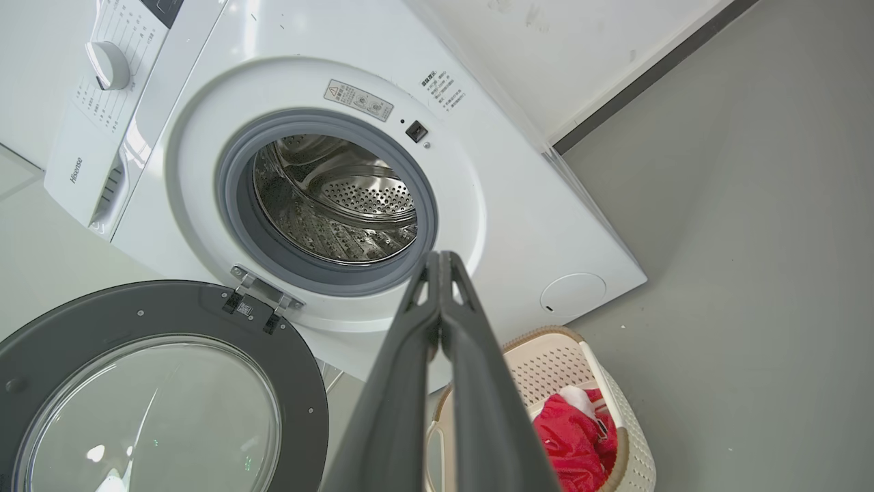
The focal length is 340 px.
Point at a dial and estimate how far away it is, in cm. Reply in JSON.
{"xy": [109, 64], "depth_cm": 38.7}
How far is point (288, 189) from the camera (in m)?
0.858
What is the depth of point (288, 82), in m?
0.410
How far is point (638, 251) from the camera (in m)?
0.660
